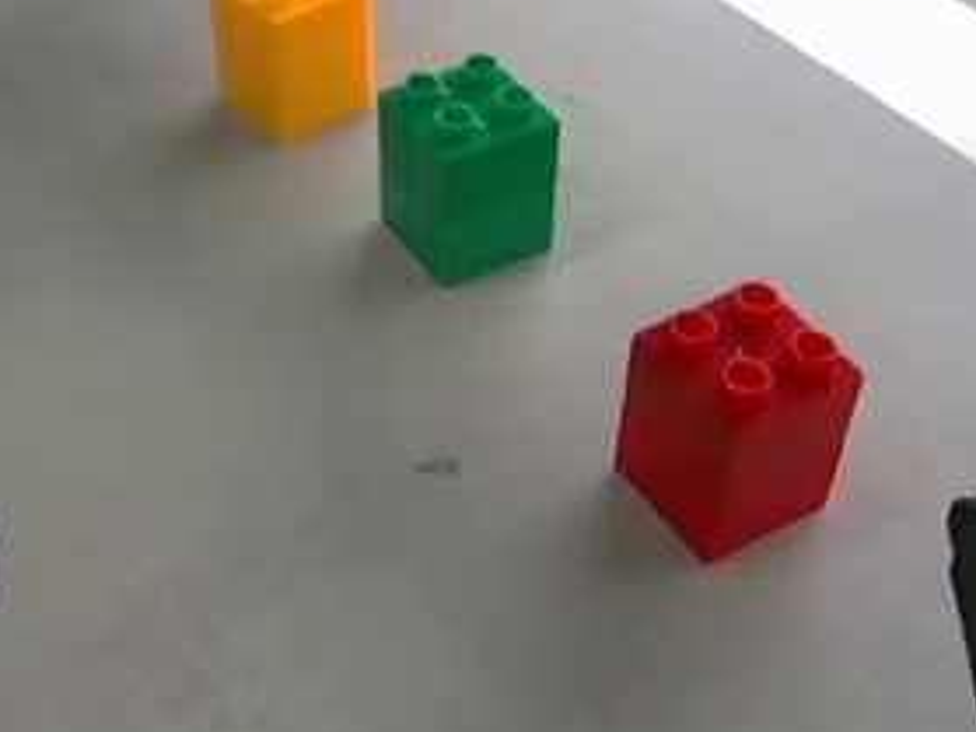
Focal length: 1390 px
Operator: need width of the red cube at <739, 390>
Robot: 46 millimeters.
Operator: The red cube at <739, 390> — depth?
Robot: 235 millimeters.
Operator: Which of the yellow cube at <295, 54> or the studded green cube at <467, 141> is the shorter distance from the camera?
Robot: The studded green cube.
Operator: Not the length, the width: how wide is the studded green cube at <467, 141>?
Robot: 40 millimeters.
